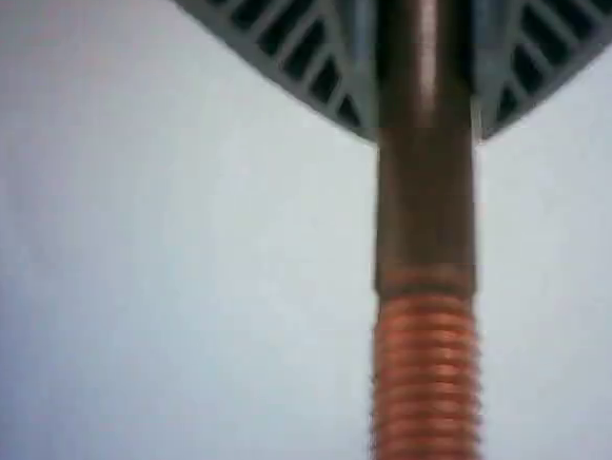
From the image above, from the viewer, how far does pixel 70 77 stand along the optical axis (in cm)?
32.6

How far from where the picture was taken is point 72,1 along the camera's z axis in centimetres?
32.5

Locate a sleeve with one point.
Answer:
(425,203)

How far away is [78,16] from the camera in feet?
1.067

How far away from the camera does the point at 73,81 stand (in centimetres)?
32.6

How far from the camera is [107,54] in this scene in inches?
12.75

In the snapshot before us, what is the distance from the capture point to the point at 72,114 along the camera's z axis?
0.327 m

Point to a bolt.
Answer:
[425, 397]
